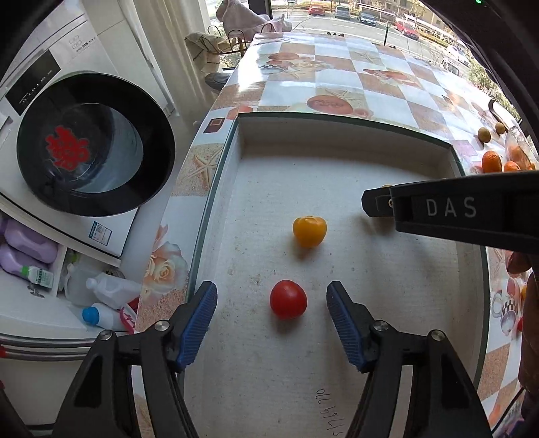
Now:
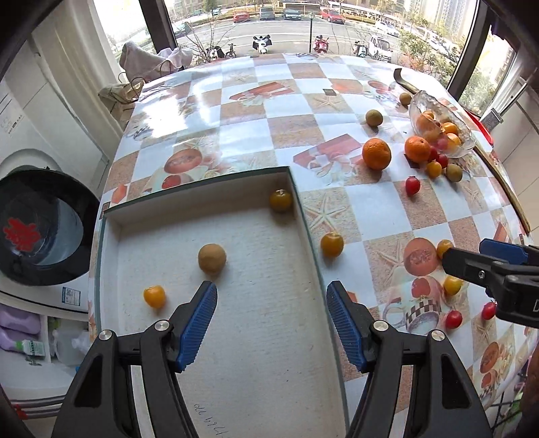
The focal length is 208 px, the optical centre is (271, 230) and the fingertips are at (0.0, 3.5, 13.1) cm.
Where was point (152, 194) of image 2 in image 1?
[312, 114]
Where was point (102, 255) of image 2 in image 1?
[226, 163]
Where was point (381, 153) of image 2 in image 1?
[497, 165]
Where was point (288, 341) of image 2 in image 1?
[439, 309]
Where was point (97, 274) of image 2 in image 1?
[215, 181]
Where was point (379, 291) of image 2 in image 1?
[492, 279]
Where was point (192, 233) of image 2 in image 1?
[348, 174]
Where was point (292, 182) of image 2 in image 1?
[455, 159]
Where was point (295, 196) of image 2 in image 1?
[457, 171]
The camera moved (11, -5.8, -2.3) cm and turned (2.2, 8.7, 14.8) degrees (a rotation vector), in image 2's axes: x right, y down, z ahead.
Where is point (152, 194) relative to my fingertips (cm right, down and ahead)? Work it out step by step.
In image 1: (312, 114)
Lens distortion: too large to triangulate
Estimated depth ≈ 17.9 cm
Right of the camera ≈ -11.7 cm
Down from the camera ≈ -3.6 cm
From the fingertips = (right, down, depth) − fingertips = (-11.7, -3.6, 17.9) − (0.0, 3.5, 13.1) = (-11.7, -7.1, 4.8) cm
Is that point where the fingertips would close? no
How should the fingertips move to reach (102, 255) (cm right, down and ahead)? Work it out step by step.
In image 1: (226, 163)
Lens distortion: too large to triangulate
Estimated depth ≈ 16.2 cm
Right of the camera ≈ -17.5 cm
Down from the camera ≈ 2.7 cm
From the fingertips = (right, down, depth) − fingertips = (-17.5, 2.7, 16.2) − (0.0, 3.5, 13.1) = (-17.5, -0.8, 3.1) cm
Is that point where the fingertips would close? no
